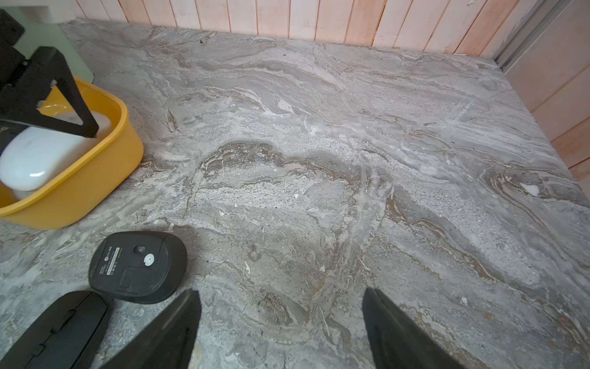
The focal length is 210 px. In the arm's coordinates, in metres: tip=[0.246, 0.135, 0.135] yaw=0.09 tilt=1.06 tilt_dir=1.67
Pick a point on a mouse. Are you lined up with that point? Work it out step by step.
Mouse: at (60, 341)
Going straight down, the gripper lands at: (285, 317)
Gap right in the picture ≈ -0.186 m
Gap up in the picture ≈ -0.019 m
Picture right, in the arm's axes = (cos(yaw), sin(yaw)) = (cos(0.09), sin(0.09)) = (0.996, 0.090)
Picture up, in the arm's axes = (-sin(yaw), cos(yaw)) = (-0.090, 0.996)
Move = gap right × picture right + gap up × picture up = -0.186 × (0.996, 0.090) + (-0.019) × (-0.090, 0.996) = (-0.184, -0.036) m
Target = tip + move = (0.246, 0.135) + (-0.184, -0.036) = (0.062, 0.099) m
Length of the move = √((-0.184)² + (-0.036)²) = 0.187 m
Lined up (within 0.02 m)? 0.187 ≥ 0.02, so no
